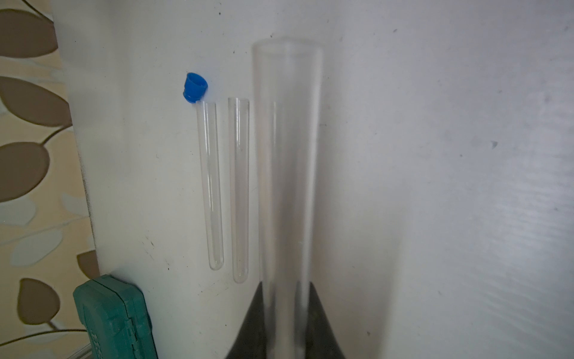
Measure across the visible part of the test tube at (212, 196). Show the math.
Real size ≈ 15.5 cm
Edges: (205, 102), (218, 269)
Apparent size = √((218 − 205)² + (269 − 102)²) = 168 px
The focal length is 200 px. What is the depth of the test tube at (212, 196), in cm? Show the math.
Distance = focal length × real size ÷ apparent size = 200 × 15.5 ÷ 168 = 18.5 cm
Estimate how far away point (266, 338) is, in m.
0.062
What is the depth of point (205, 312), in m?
0.238
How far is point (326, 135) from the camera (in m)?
0.123
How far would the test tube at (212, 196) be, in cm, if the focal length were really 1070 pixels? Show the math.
Distance = focal length × real size ÷ apparent size = 1070 × 15.5 ÷ 168 = 98.7 cm
